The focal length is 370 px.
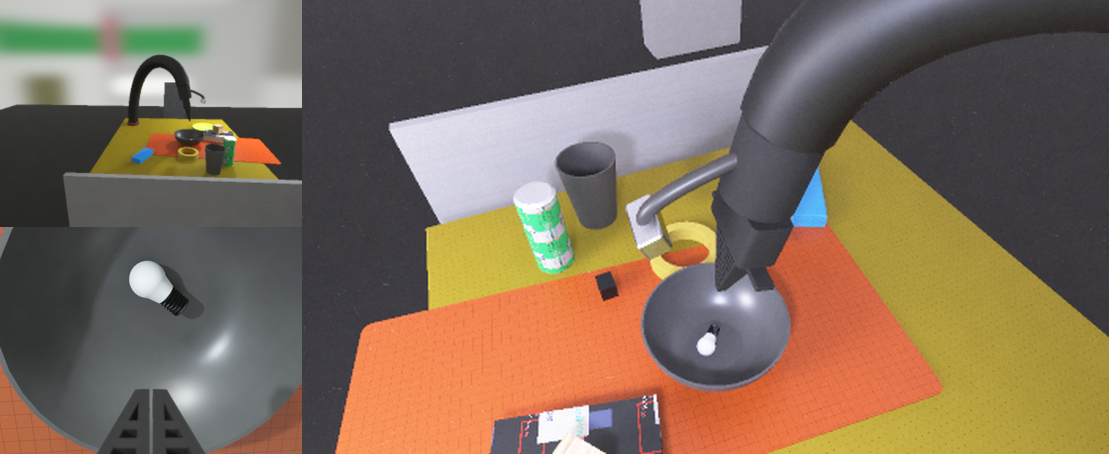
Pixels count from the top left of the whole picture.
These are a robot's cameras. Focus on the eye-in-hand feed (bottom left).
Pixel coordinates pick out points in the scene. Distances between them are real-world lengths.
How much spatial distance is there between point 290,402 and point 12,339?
0.207m

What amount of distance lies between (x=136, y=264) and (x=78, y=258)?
0.036m

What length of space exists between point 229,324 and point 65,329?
0.107 meters

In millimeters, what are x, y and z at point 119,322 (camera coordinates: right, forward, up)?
(-21, 248, 12)

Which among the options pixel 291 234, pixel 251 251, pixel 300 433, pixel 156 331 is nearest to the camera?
pixel 291 234

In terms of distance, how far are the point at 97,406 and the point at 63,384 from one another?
1.03 inches

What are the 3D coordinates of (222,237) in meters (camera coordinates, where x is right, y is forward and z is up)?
(0.044, 0.225, 0.063)

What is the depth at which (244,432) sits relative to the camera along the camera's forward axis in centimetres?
22.0

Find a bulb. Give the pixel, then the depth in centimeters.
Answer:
(157, 286), 21.9 centimeters

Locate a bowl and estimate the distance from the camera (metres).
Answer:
(130, 340), 0.254 metres

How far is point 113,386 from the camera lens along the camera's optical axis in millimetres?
247

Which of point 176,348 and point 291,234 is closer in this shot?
point 291,234

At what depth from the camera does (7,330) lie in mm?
195

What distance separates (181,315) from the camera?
9.84 inches

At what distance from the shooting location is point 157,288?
0.221 meters

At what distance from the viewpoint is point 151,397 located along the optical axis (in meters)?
0.251

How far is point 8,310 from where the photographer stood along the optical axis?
0.641 ft

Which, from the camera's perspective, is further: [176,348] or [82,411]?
[176,348]

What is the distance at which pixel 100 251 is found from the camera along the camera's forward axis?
0.750ft
